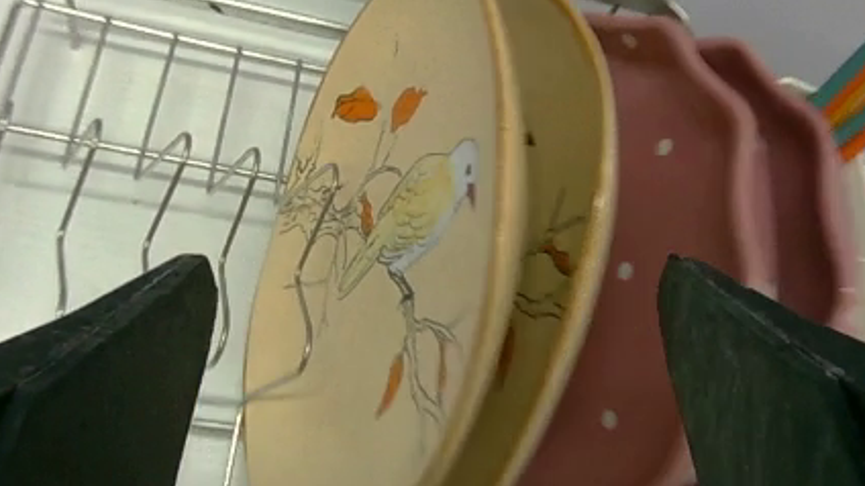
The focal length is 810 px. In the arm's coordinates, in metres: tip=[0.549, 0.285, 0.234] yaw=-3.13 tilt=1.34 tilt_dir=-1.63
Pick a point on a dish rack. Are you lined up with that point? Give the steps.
Dish rack: at (27, 123)
Spot straight below the gripper: (355, 365)
Error right in the picture ≈ -0.132 m
Error up in the picture ≈ 0.129 m
Picture right, in the arm's axes = (cos(yaw), sin(yaw)) = (cos(-3.13), sin(-3.13)) = (-1.000, -0.012)
Picture up, in the arm's axes = (-sin(yaw), cos(yaw)) = (0.012, -1.000)
Move = error right · picture right + error up · picture up = -0.132 · (-1.000, -0.012) + 0.129 · (0.012, -1.000) = (0.134, -0.127) m
New position = tip + move = (0.549, 0.285) + (0.134, -0.127) = (0.683, 0.158) m
Length of the move = √(0.134² + (-0.127)²) = 0.185 m
Lined up (within 0.02 m)? 0.185 ≥ 0.02, so no
